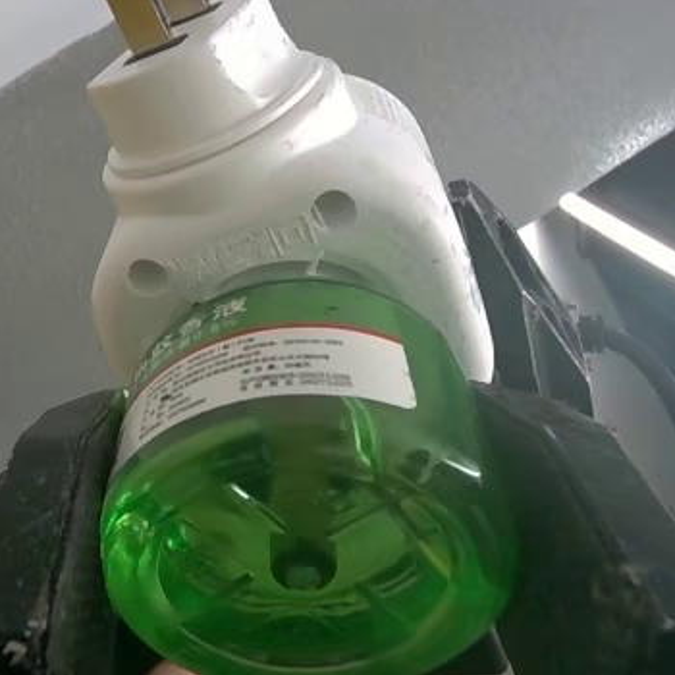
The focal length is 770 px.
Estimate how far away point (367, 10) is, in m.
0.662
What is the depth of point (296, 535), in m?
0.074
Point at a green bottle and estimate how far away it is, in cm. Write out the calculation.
Position in the image: (299, 527)
Edges: (108, 484), (490, 484)
Apparent size = 490 - 108 = 382 px
True size ≈ 3.7 cm
Distance from the camera = focal length · true size / apparent size = 770 · 3.7 / 382 = 7.5 cm
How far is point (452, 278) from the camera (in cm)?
9.7
